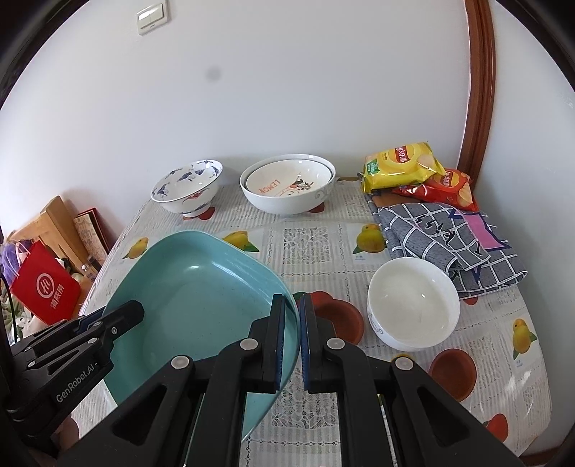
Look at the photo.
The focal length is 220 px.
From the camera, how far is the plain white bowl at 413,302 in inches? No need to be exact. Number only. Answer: 10
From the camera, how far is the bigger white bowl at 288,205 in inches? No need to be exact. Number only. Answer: 15
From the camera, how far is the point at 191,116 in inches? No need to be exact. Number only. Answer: 17
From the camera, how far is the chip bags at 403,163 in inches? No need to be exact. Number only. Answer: 16
